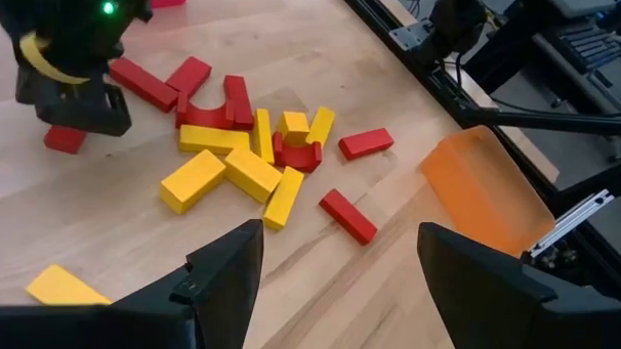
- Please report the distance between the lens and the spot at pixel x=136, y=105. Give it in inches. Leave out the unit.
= 14.3
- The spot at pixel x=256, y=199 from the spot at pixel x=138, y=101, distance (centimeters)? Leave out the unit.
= 17.1
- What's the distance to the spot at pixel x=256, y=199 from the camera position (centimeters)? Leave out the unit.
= 36.3
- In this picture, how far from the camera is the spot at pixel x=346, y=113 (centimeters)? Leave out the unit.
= 50.9
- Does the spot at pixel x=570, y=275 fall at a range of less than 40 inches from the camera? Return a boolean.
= true
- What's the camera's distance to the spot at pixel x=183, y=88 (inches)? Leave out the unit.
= 15.2
